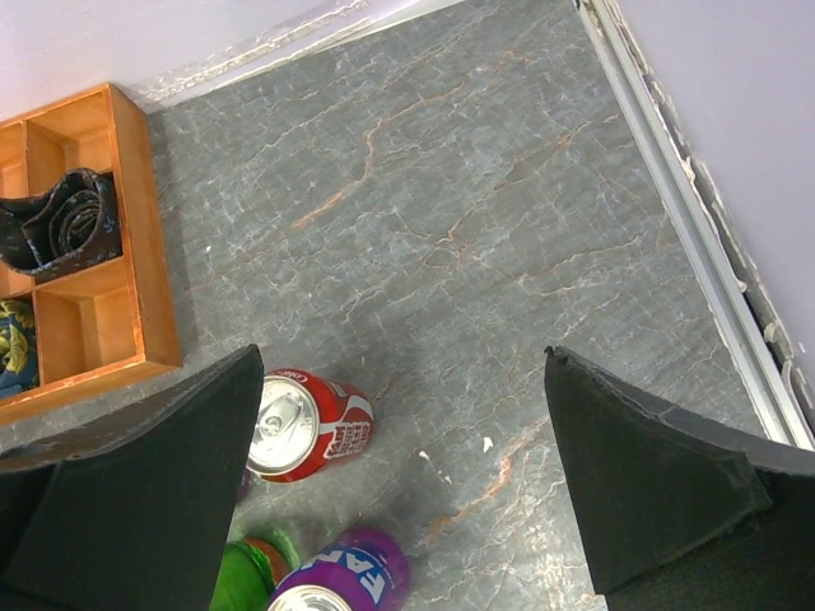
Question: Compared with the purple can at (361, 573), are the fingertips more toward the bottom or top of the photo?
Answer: top

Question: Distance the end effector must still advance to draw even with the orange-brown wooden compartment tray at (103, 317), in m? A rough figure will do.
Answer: about 0.19 m

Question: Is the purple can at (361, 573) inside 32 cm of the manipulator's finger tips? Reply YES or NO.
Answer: YES

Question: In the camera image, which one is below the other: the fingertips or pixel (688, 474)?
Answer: pixel (688, 474)

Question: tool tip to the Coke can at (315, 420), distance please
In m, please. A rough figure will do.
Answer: about 0.14 m

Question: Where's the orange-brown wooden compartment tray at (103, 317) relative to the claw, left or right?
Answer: left

